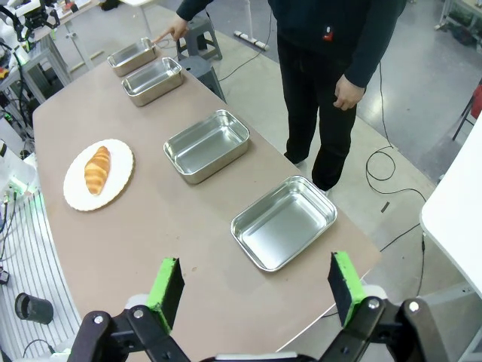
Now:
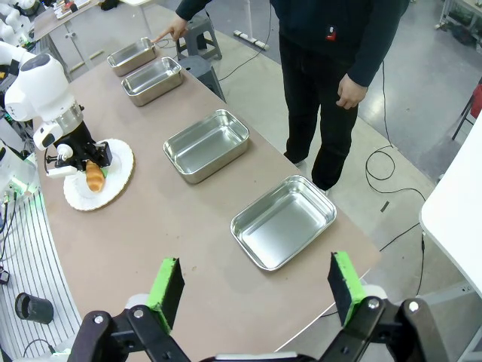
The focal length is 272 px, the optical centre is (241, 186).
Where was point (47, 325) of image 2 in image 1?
[47, 325]
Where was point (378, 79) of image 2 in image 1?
[377, 80]
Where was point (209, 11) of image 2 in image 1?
[210, 12]
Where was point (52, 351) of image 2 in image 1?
[52, 352]
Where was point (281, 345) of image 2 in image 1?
[282, 346]
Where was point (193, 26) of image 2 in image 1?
[194, 27]
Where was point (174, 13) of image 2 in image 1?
[174, 14]
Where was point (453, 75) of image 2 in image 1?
[453, 75]
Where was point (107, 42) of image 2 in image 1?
[107, 42]
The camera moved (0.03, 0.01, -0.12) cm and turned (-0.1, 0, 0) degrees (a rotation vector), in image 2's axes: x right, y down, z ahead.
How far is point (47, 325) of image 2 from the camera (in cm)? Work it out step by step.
Same point in image 1: (47, 325)
Lens distortion: too large to triangulate
Estimated depth: about 59.1 cm
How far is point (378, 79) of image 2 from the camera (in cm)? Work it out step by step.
Same point in image 1: (377, 80)
Lens distortion: too large to triangulate
Estimated depth: about 204.8 cm
